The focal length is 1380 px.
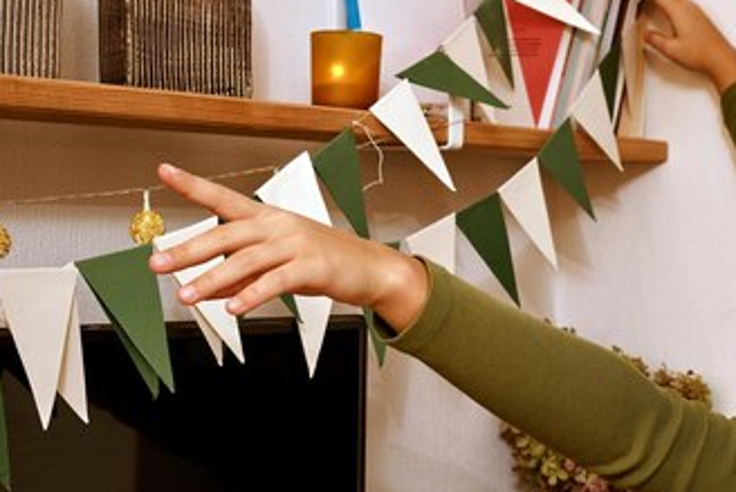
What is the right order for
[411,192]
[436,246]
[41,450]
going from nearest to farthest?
[41,450]
[436,246]
[411,192]

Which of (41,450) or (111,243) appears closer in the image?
(41,450)

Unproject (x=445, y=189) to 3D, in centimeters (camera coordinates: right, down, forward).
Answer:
(11, -8, 197)

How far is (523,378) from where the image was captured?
3.41ft

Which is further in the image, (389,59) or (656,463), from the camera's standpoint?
(389,59)

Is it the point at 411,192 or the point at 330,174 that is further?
the point at 411,192

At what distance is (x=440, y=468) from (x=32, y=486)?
0.76m

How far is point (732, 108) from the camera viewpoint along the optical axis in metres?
1.81

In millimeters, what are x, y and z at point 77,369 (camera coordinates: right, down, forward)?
(-268, 114, 1299)

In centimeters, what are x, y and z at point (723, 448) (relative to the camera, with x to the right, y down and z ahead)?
(29, 17, 112)

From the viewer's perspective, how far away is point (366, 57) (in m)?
1.67

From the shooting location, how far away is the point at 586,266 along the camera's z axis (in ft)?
6.86

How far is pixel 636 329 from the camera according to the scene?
2.01 meters

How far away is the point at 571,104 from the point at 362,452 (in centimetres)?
58

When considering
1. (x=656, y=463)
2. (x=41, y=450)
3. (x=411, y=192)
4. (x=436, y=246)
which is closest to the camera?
(x=656, y=463)

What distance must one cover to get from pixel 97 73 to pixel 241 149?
205mm

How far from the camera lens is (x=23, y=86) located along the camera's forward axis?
1354 mm

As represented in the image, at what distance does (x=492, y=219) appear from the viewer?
5.46 ft

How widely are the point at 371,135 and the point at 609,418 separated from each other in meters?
0.63

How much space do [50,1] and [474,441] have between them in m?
0.94

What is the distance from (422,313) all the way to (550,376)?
0.38 feet

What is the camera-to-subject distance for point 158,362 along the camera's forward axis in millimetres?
1245

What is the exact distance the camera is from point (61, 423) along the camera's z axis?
4.52 feet
